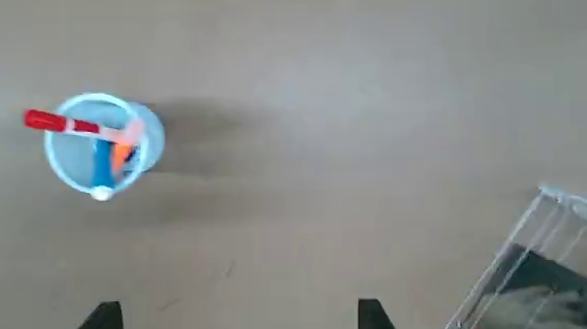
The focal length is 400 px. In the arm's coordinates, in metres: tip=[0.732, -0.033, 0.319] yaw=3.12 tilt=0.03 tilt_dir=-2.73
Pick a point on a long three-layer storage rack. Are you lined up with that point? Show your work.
Long three-layer storage rack: at (513, 268)
Where the gripper would land: (252, 182)
Error right in the image ≈ 0.304 m
Error up in the image ≈ -0.103 m
Image right, in the arm's axes = (cos(yaw), sin(yaw)) = (cos(3.12), sin(3.12)) = (-1.000, 0.022)
Image up, in the arm's axes = (-sin(yaw), cos(yaw)) = (-0.022, -1.000)
Move = error right × image right + error up × image up = 0.304 × (-1.000, 0.022) + (-0.103) × (-0.022, -1.000) = (-0.302, 0.110) m
New position = tip + move = (0.732, -0.033) + (-0.302, 0.110) = (0.430, 0.077) m
Length of the move = √((-0.302)² + 0.110²) = 0.321 m
Lined up (within 0.02 m)? 0.321 ≥ 0.02, so no
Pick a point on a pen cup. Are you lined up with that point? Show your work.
Pen cup: at (99, 149)
Where the gripper would land: (252, 182)
Error right in the image ≈ -0.145 m
Error up in the image ≈ 0.045 m
Image right, in the arm's axes = (cos(yaw), sin(yaw)) = (cos(3.12), sin(3.12)) = (-1.000, 0.022)
Image up, in the arm's axes = (-sin(yaw), cos(yaw)) = (-0.022, -1.000)
Move = error right × image right + error up × image up = -0.145 × (-1.000, 0.022) + 0.045 × (-0.022, -1.000) = (0.144, -0.048) m
New position = tip + move = (0.732, -0.033) + (0.144, -0.048) = (0.876, -0.081) m
Length of the move = √(0.144² + (-0.048)²) = 0.152 m
Lined up (within 0.02 m)? 0.152 ≥ 0.02, so no
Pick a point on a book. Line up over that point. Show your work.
Book: at (547, 324)
Where the gripper would land: (252, 182)
Error right in the image ≈ 0.299 m
Error up in the image ≈ -0.137 m
Image right, in the arm's axes = (cos(yaw), sin(yaw)) = (cos(3.12), sin(3.12)) = (-1.000, 0.022)
Image up, in the arm's axes = (-sin(yaw), cos(yaw)) = (-0.022, -1.000)
Move = error right × image right + error up × image up = 0.299 × (-1.000, 0.022) + (-0.137) × (-0.022, -1.000) = (-0.296, 0.144) m
New position = tip + move = (0.732, -0.033) + (-0.296, 0.144) = (0.436, 0.111) m
Length of the move = √((-0.296)² + 0.144²) = 0.329 m
Already lined up (within 0.02 m)? 0.329 ≥ 0.02, so no
